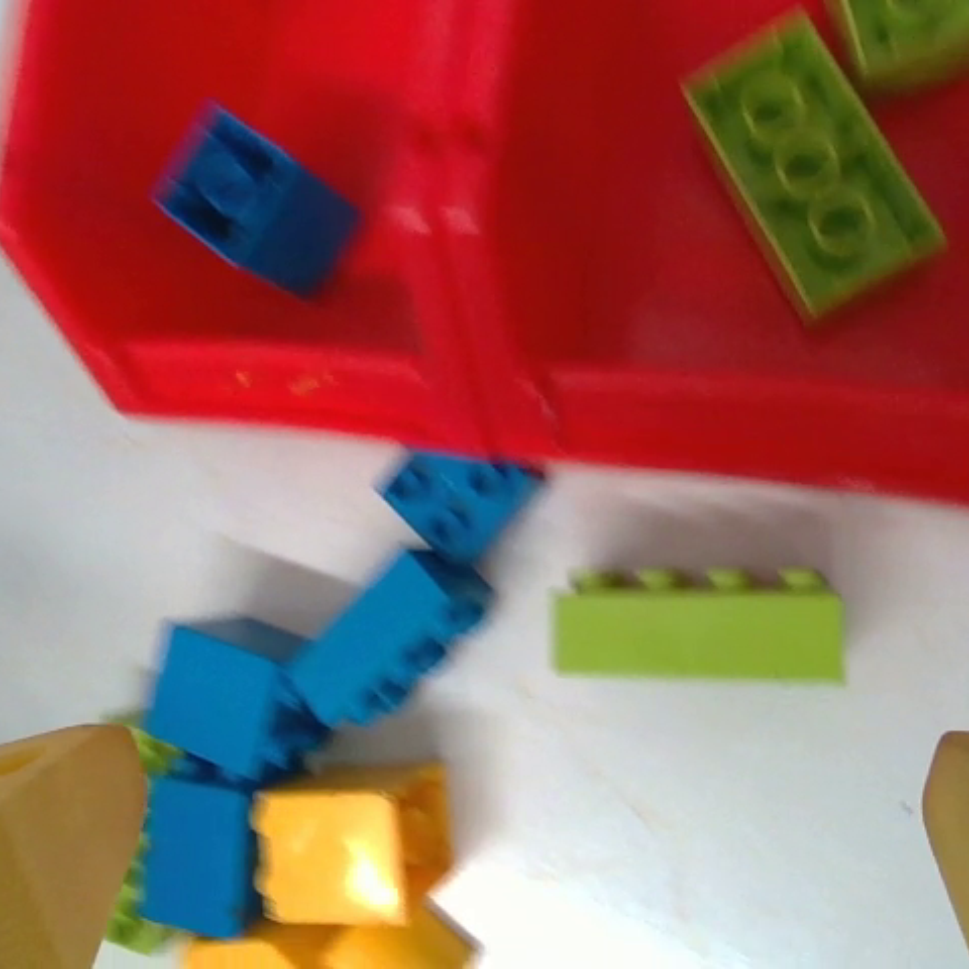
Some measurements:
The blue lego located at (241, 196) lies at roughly 8 inches from the camera.
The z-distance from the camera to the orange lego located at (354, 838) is 8 inches.
